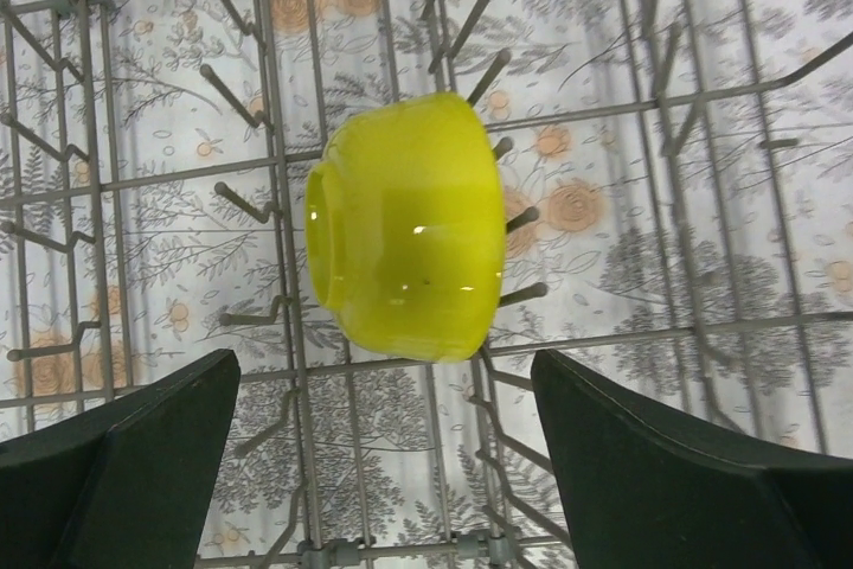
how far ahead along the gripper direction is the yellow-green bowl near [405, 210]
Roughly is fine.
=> That'd be 0.05 meters.
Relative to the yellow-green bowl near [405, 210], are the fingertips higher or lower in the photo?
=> In the photo, the fingertips appear lower than the yellow-green bowl near [405, 210].
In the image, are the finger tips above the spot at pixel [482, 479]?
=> Yes.
